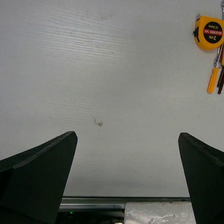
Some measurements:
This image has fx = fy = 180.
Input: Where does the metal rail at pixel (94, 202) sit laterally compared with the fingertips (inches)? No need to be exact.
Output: 3 left
